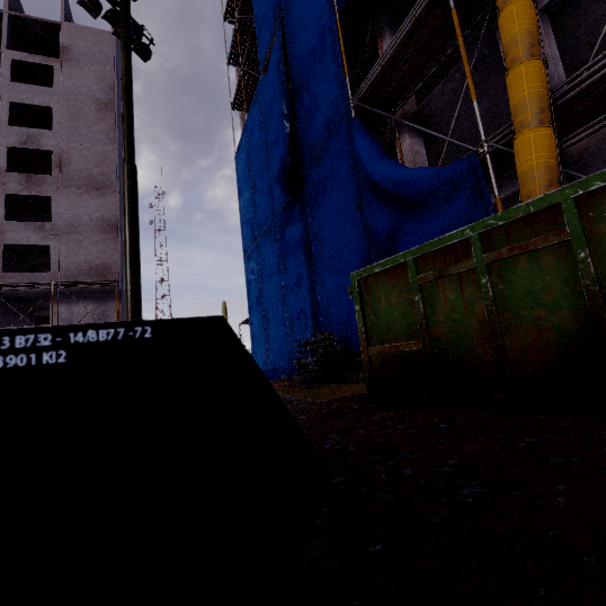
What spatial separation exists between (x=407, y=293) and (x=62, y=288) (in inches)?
1142

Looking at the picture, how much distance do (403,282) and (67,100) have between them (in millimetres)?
37899

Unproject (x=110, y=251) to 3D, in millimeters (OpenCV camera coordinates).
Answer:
(-15509, -4215, 29727)

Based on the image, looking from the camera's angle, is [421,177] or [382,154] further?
[382,154]

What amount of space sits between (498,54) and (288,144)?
782 cm

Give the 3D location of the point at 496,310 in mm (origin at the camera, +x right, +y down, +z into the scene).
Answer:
(1760, 62, 3211)

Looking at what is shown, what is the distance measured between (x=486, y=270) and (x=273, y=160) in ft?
50.7

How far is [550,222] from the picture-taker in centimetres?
284

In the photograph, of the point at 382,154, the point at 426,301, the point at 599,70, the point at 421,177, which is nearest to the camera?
the point at 426,301

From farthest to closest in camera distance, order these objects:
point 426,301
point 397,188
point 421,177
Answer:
point 397,188 > point 421,177 > point 426,301

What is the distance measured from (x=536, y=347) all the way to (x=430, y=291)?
1.16m

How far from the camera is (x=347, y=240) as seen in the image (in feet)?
36.7

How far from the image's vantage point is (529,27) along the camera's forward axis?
4.44m

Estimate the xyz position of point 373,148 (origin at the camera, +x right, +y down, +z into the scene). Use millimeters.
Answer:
(1813, -3969, 8998)

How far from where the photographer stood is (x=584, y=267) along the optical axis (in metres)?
2.61

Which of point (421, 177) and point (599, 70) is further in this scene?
point (421, 177)

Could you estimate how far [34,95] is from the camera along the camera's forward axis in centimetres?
2990

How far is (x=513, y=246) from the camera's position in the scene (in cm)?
305

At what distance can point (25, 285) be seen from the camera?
26.7 meters

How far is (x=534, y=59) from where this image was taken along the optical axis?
4.30 metres

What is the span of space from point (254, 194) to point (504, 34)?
1824 centimetres

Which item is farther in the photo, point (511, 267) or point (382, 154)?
point (382, 154)

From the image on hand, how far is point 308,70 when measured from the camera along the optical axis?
522 inches
